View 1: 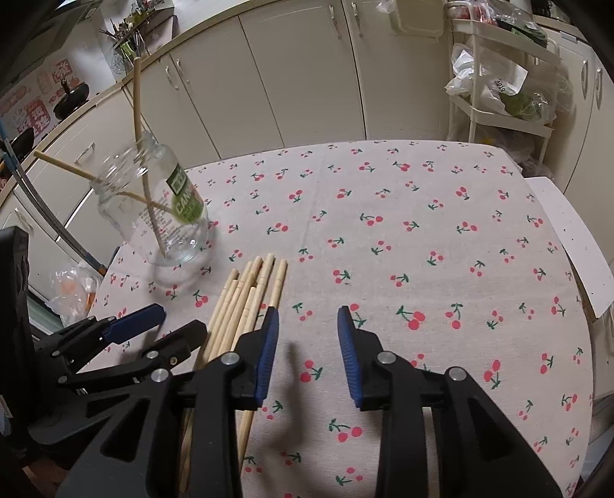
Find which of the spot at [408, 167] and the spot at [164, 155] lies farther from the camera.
spot at [408, 167]
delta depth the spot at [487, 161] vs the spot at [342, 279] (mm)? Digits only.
26
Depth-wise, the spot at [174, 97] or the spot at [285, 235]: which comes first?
spot at [285, 235]
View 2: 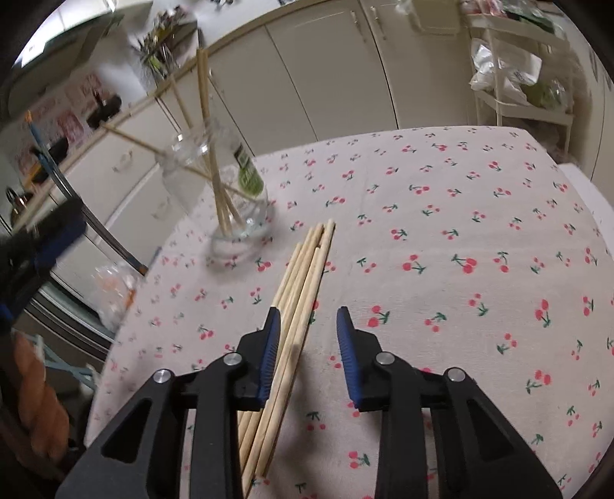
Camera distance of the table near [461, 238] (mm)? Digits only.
139
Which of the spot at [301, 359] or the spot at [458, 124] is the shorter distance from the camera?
spot at [301, 359]
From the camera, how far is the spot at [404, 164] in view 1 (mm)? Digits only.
205
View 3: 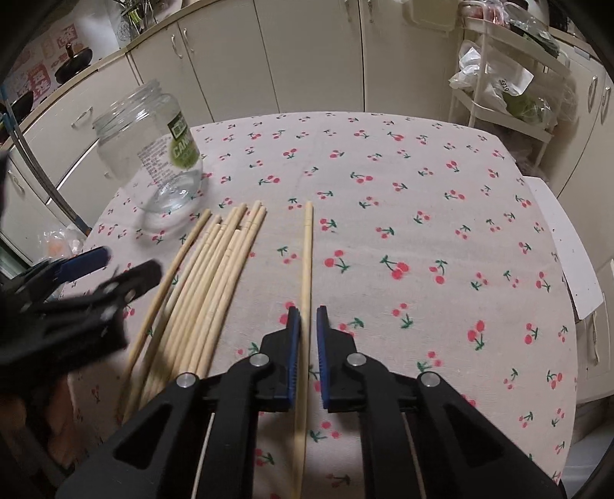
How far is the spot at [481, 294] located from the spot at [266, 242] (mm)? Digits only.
144
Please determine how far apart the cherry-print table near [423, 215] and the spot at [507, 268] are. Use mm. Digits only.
74
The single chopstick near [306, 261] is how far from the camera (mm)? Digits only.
145
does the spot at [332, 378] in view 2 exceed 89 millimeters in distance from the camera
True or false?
True.
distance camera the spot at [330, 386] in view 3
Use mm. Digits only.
70
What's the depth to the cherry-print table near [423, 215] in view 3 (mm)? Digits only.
151
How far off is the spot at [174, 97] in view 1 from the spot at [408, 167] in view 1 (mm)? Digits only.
1156
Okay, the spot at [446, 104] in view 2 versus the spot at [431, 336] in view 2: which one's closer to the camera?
spot at [431, 336] in view 2
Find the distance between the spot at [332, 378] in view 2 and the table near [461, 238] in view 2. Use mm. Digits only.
124
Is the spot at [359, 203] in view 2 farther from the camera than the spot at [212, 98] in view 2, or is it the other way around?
spot at [212, 98] in view 2
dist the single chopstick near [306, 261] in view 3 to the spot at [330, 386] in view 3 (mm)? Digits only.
86
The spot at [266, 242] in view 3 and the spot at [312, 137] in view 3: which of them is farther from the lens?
spot at [312, 137] in view 3
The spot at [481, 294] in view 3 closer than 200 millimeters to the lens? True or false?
True.
